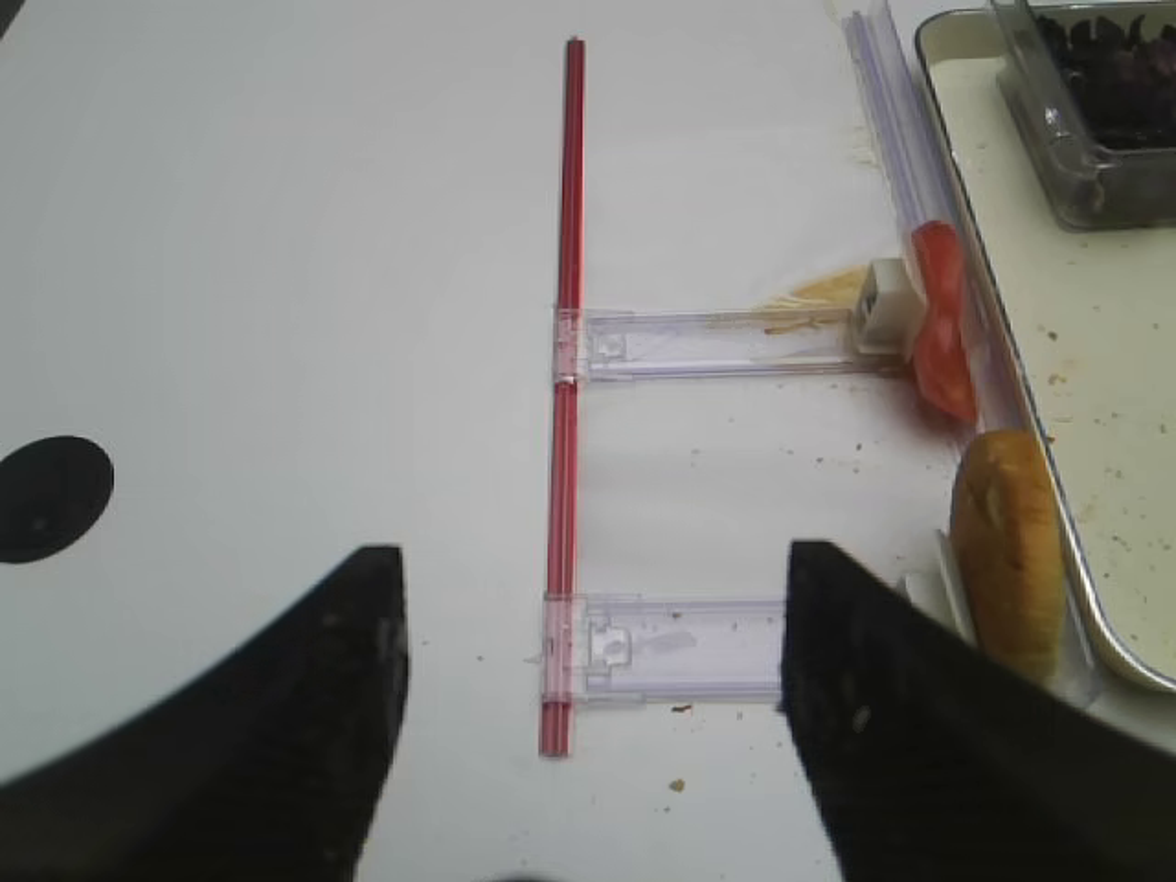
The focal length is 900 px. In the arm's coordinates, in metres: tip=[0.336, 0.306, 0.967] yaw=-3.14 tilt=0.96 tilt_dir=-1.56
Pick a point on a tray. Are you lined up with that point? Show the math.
Tray: pixel (1079, 304)
Going straight down, the gripper lands at: (603, 844)
Offset right in the picture ≈ 0.216 m
Offset up in the picture ≈ 0.215 m
Picture right, in the arm's axes = (cos(yaw), sin(yaw)) = (cos(-3.14), sin(-3.14)) = (-1.000, -0.002)
Picture up, in the arm's axes = (-sin(yaw), cos(yaw)) = (0.002, -1.000)
Move = offset right × picture right + offset up × picture up = 0.216 × (-1.000, -0.002) + 0.215 × (0.002, -1.000) = (-0.216, -0.215) m
Goal = tip + move = (0.336, 0.306) + (-0.216, -0.215) = (0.120, 0.091) m
Distance to move = √((-0.216)² + (-0.215)²) = 0.305 m
Lined up (within 0.02 m)? 0.305 ≥ 0.02, so no
